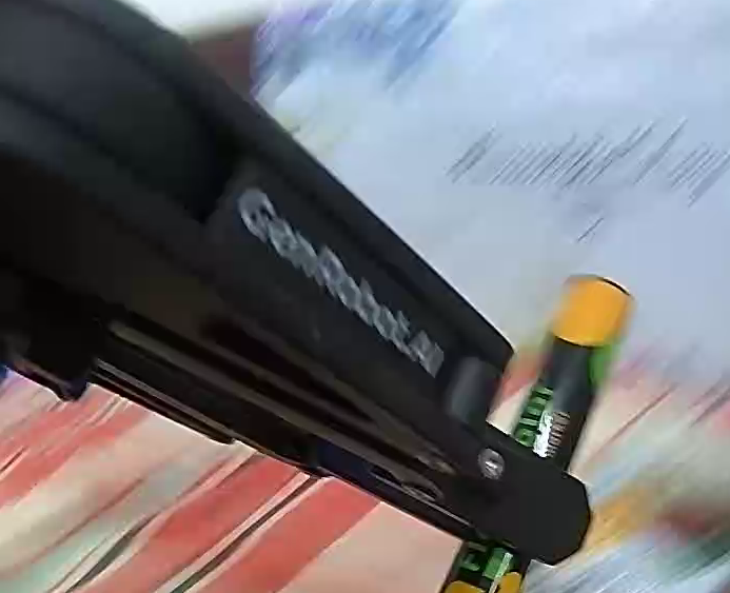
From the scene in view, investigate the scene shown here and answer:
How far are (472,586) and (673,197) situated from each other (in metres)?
0.343

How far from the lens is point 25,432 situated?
0.467m

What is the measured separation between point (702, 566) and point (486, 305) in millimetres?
310

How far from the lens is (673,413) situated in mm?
369

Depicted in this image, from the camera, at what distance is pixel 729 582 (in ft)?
0.642

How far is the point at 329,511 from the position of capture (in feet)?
1.089

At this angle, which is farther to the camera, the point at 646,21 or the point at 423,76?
the point at 423,76

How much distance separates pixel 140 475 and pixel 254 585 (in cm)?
11.6

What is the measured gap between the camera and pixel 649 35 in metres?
0.399

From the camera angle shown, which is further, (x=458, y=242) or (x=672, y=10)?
(x=458, y=242)

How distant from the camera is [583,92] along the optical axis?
16.90 inches

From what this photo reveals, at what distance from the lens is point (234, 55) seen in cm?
56.9

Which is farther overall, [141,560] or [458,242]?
[458,242]

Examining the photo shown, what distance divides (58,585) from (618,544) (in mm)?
233

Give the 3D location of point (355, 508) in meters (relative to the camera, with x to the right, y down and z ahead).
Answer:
(-0.005, 0.092, 0.332)

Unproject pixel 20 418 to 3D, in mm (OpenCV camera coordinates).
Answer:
(-235, 73, 491)

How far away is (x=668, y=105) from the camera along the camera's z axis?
40.4 cm

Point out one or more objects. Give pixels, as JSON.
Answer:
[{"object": "marker", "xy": [568, 375]}]
